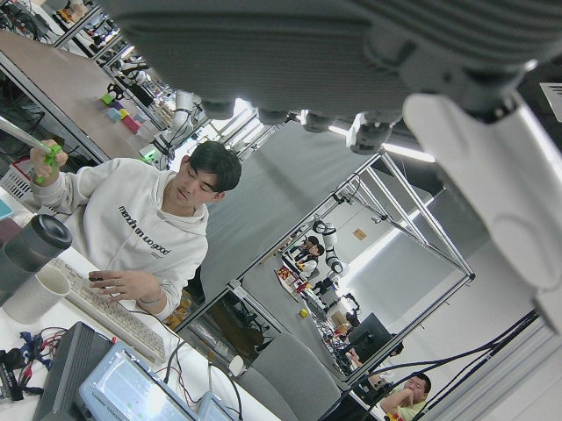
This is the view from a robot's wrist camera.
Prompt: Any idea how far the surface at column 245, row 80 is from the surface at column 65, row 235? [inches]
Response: 29.2 inches.

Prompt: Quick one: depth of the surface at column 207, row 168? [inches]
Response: 55.6 inches.

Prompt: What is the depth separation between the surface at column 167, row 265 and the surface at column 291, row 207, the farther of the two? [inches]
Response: 48.9 inches.

